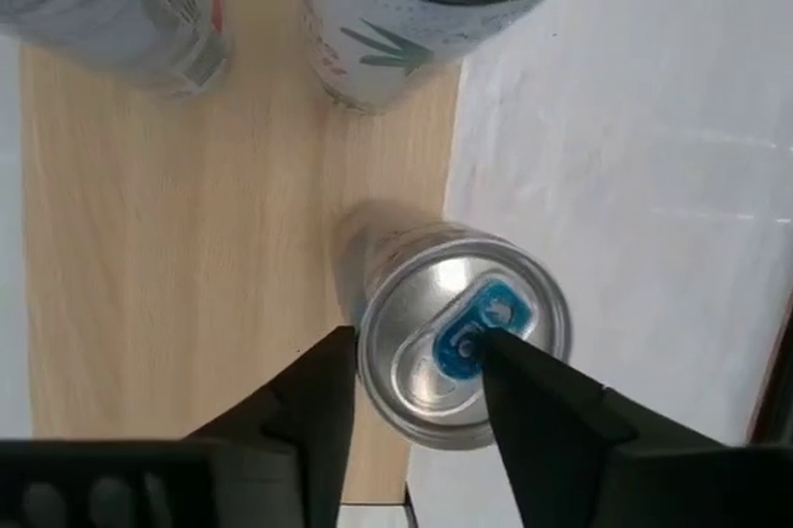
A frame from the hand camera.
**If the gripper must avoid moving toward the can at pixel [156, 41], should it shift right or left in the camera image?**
right

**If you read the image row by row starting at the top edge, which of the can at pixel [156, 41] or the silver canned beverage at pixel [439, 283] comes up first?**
the can

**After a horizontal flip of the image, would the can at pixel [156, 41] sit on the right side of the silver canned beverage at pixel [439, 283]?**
yes

